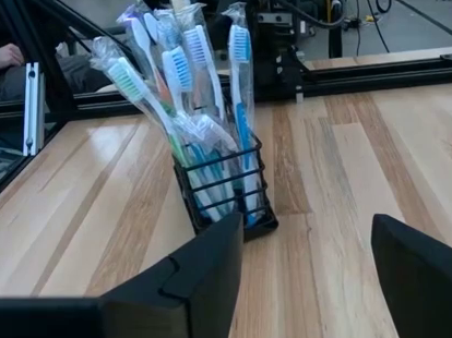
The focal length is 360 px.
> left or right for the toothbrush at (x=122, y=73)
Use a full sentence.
Horizontally, the toothbrush at (x=122, y=73) is offset from the gripper to the left.
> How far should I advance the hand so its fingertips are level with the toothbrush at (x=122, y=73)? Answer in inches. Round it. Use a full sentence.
Projected onto the approach axis, the distance from the fingertips to the toothbrush at (x=122, y=73) comes to 6 in.
